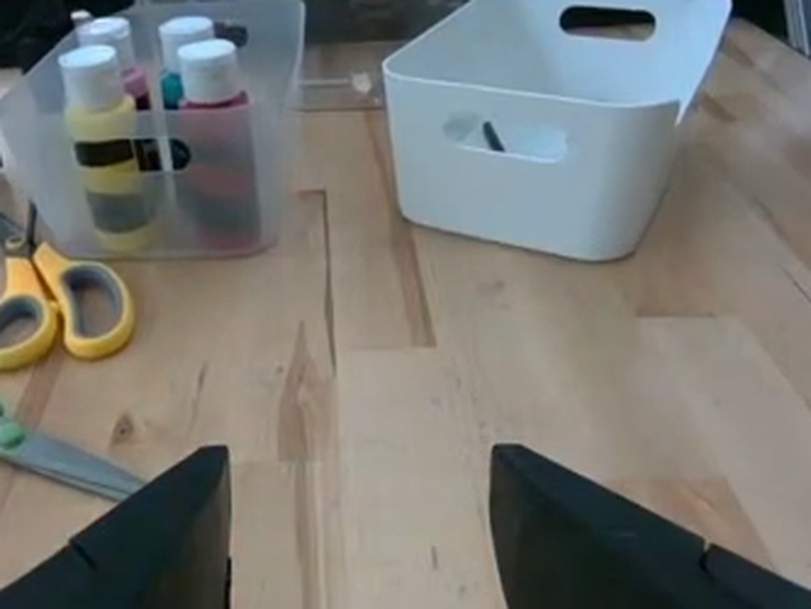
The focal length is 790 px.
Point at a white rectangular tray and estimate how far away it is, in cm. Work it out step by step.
Pixel: (554, 110)
Endpoints: (384, 102), (685, 129)
Apparent size = √((685 - 384)² + (129 - 102)²) = 302 px
Actual size ≈ 13.4 cm
Depth = focal length · actual size / apparent size = 790 · 13.4 / 302 = 35.1 cm
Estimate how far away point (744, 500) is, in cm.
25.9
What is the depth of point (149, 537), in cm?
7.6
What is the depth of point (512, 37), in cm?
50.4
